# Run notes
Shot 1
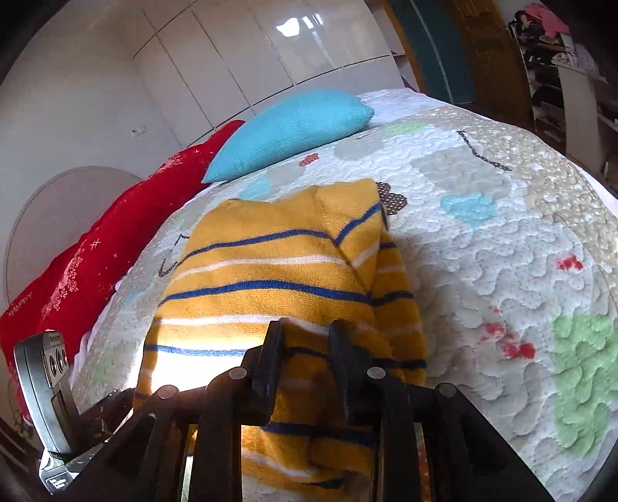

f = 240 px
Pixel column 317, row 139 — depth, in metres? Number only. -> 0.452
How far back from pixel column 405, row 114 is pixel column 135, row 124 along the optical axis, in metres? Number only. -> 0.943
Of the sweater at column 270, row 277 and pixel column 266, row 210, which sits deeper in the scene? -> pixel column 266, row 210
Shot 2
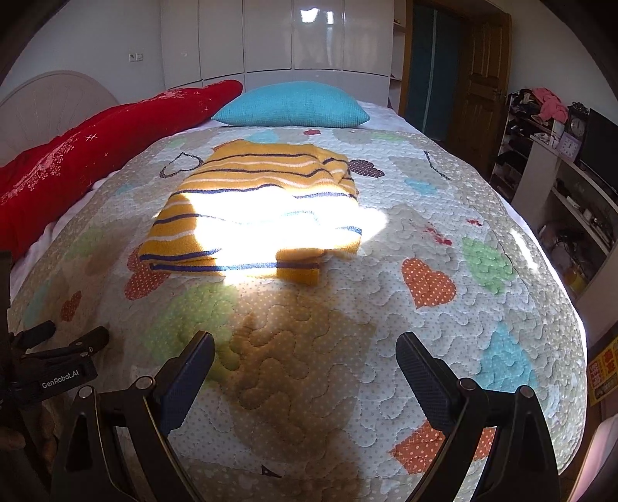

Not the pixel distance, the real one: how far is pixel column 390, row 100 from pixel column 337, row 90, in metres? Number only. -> 2.212
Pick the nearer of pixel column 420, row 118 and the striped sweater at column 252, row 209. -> striped sweater at column 252, row 209
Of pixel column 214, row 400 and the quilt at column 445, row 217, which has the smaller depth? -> pixel column 214, row 400
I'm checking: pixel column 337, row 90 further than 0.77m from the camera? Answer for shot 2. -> Nope
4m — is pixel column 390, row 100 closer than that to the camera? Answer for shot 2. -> Yep
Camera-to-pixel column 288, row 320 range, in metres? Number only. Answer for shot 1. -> 0.120
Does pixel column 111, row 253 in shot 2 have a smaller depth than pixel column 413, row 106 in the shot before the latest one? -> Yep
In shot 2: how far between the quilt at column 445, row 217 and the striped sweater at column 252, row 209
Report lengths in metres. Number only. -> 0.252
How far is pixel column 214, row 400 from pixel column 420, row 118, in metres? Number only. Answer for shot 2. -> 3.444
